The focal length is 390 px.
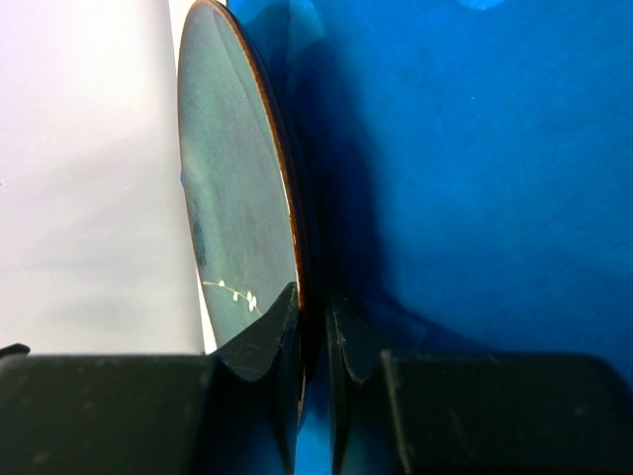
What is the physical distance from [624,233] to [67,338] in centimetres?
68.6

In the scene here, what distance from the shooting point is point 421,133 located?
9.8 cm

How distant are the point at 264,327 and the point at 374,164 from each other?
58mm

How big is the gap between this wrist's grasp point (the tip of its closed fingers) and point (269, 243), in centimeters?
6.2

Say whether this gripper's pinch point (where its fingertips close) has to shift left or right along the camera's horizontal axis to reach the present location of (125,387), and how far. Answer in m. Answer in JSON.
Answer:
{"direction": "left", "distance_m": 0.016}

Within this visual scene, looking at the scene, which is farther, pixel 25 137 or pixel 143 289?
pixel 143 289

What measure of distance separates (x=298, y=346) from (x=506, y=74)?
88 mm

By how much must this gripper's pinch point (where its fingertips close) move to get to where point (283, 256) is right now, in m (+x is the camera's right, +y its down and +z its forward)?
(-0.014, -0.011, 0.038)

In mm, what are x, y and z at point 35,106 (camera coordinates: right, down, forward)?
(-340, -159, 471)

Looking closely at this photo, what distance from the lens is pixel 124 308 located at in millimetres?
602

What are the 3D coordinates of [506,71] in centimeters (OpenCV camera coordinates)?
(3.7, -3.2, 7.4)

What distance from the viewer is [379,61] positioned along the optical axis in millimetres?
109

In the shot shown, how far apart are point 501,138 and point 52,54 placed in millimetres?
557

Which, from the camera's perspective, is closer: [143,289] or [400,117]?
[400,117]

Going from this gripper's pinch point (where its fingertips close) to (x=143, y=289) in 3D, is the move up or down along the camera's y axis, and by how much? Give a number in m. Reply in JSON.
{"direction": "down", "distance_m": 0.063}

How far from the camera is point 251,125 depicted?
20.0cm

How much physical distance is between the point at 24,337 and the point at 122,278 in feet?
0.508

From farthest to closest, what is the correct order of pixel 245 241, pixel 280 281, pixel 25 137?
pixel 25 137, pixel 245 241, pixel 280 281

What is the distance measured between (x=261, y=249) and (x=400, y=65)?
5.45 inches

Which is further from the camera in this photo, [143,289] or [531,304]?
[143,289]

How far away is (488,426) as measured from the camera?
0.030 metres

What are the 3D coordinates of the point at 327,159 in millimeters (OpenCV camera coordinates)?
(6, -28, 145)

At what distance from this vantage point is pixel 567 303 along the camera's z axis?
7.0 cm

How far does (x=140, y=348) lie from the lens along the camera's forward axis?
637 millimetres

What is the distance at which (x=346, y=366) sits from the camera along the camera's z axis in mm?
69

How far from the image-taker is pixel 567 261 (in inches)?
2.71

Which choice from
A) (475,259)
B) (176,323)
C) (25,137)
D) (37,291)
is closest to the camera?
(475,259)
